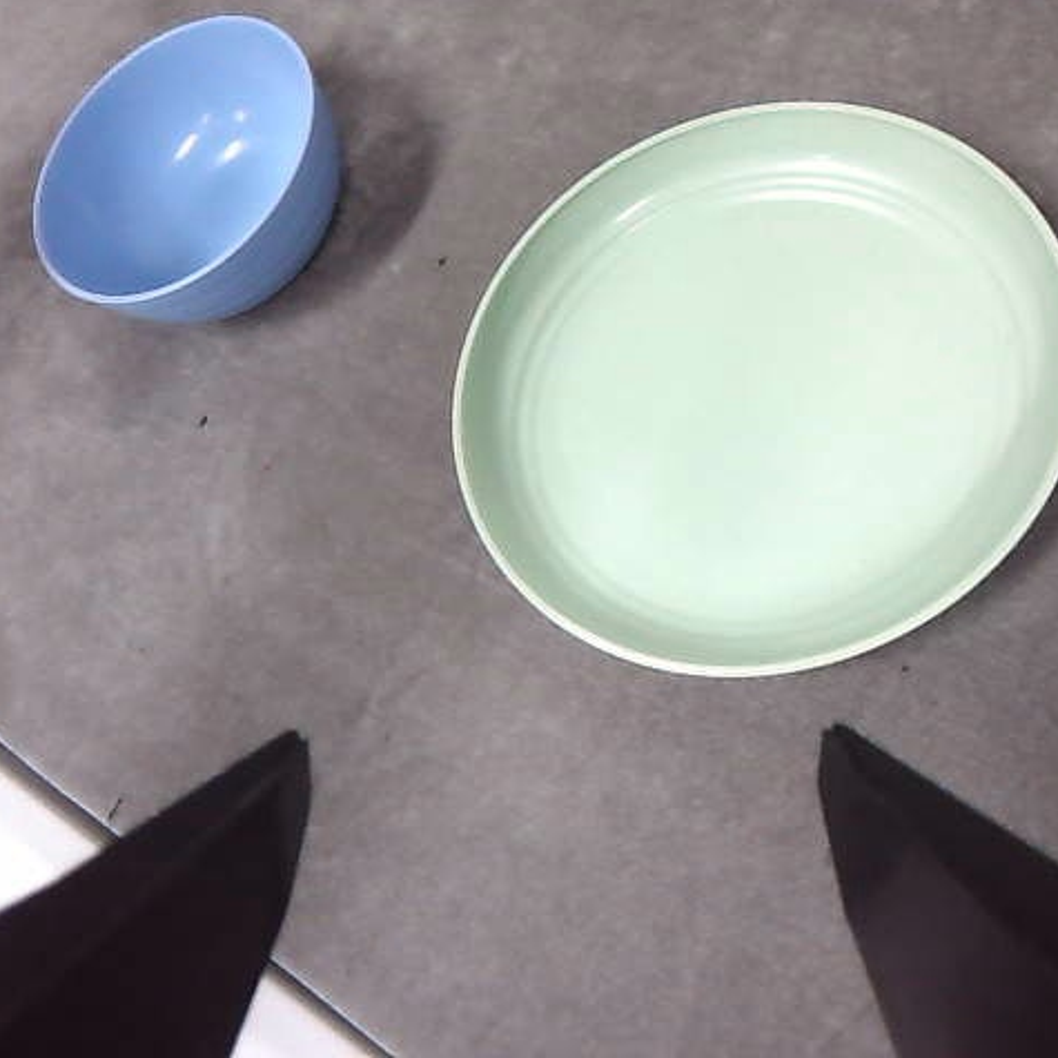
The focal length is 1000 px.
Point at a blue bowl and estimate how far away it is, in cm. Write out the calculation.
Position in the image: (185, 170)
Opposite edges: (41, 169), (339, 169)
Size in the image = 339 - 41 = 298 px
True size ≈ 13.1 cm
Depth = focal length * true size / size in the image = 1000 * 13.1 / 298 = 44.0 cm
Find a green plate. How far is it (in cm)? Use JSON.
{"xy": [769, 388], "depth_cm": 34.4}
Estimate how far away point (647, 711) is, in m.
0.33
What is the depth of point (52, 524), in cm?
44.0
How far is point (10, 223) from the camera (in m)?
0.52
